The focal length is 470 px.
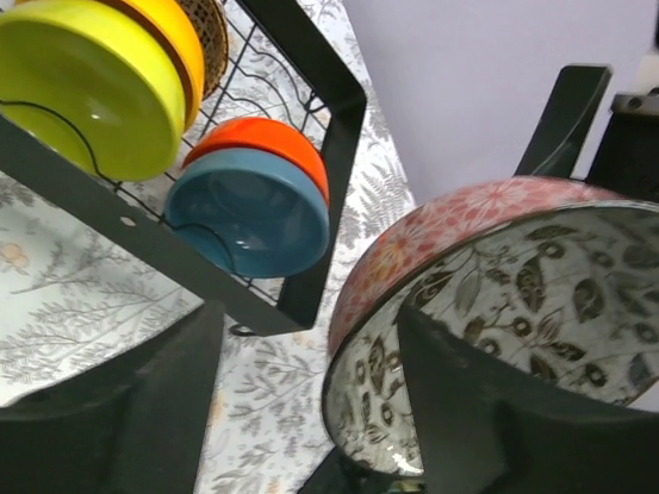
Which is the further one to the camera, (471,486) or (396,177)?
(396,177)

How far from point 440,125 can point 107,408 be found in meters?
0.660

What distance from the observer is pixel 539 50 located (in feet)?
1.909

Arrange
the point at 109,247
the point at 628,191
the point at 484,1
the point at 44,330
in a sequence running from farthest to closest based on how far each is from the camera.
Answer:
the point at 484,1
the point at 109,247
the point at 44,330
the point at 628,191

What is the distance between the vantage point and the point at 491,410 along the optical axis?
7.0cm

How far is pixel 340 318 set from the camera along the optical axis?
4.96 inches

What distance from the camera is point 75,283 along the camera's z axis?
0.959ft

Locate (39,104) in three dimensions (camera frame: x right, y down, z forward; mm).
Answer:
(-173, -86, 273)

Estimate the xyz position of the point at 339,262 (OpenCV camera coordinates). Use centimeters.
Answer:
(1.0, 1.7, 51.6)

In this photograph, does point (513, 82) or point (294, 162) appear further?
point (513, 82)

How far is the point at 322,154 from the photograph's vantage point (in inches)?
19.67

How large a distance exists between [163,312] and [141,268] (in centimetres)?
3.6

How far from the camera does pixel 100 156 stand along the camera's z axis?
0.958 feet

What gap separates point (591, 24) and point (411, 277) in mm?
587

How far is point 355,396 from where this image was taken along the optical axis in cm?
15.5

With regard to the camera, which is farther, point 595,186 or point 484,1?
point 484,1

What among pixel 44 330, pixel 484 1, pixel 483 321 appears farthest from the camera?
pixel 484 1

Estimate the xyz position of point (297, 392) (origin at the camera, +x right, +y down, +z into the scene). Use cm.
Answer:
(-3.0, 13.3, 42.5)

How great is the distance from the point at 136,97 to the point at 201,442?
0.221 meters

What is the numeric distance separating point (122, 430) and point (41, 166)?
0.218 metres

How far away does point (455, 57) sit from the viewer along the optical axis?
2.074 feet

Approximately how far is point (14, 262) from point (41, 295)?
0.024 m

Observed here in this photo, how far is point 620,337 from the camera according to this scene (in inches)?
6.43
